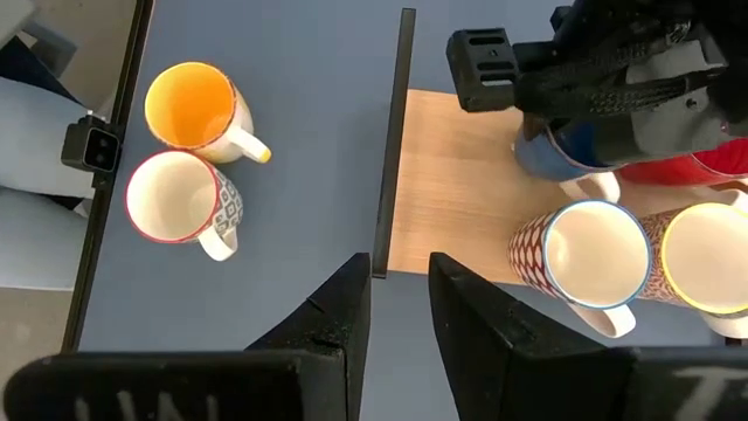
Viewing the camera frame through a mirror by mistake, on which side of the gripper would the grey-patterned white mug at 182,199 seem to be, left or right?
right
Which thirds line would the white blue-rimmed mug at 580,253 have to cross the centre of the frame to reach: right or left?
left
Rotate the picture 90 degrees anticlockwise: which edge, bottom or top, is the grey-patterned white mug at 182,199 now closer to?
bottom
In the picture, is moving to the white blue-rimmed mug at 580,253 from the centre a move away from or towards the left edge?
away from
